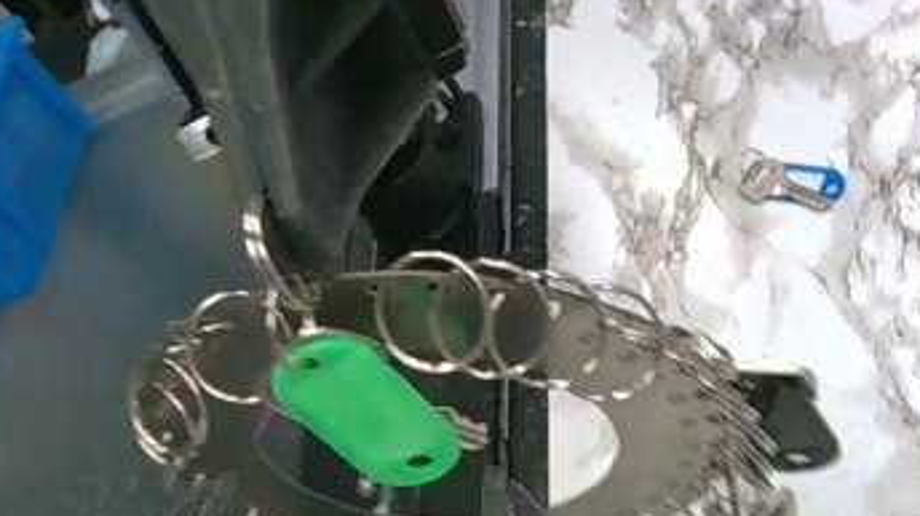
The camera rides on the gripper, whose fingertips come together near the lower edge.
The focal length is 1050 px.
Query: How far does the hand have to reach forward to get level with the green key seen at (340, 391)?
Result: 3.8 cm
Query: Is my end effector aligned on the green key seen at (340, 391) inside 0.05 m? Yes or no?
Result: yes
